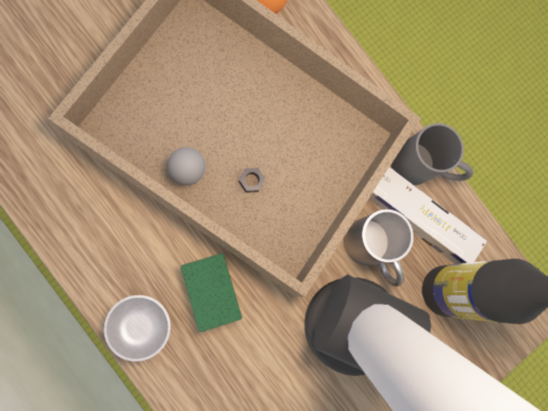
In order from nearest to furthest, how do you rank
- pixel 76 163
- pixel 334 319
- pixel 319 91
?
1. pixel 334 319
2. pixel 76 163
3. pixel 319 91

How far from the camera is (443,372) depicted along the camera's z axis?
0.43m

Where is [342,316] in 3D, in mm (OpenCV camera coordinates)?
(81, 130, 661)

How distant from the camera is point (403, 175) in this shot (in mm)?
829

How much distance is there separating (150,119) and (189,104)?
0.06 m

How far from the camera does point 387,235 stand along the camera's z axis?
830 millimetres

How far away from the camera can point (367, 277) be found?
82.5cm

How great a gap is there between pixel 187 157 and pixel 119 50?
168 millimetres

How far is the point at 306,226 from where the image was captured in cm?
82.0

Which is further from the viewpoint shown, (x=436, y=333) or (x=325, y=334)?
(x=436, y=333)

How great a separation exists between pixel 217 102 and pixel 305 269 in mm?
275

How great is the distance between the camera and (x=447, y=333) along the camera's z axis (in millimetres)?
830

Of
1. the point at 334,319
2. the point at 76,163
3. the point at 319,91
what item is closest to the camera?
the point at 334,319

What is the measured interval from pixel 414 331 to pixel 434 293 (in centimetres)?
26.6

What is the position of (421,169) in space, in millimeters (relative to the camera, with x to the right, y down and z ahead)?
(203, -49, 775)

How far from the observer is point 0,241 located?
141.9cm

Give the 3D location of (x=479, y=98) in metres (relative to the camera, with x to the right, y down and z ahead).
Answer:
(0.685, -0.357, 1.876)

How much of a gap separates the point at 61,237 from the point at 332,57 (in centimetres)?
44.9

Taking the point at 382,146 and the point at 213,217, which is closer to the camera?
the point at 213,217

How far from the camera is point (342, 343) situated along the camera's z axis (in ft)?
2.19

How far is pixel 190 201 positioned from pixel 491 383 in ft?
1.66

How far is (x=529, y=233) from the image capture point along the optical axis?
1.83m

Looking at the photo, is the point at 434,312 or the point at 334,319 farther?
the point at 434,312
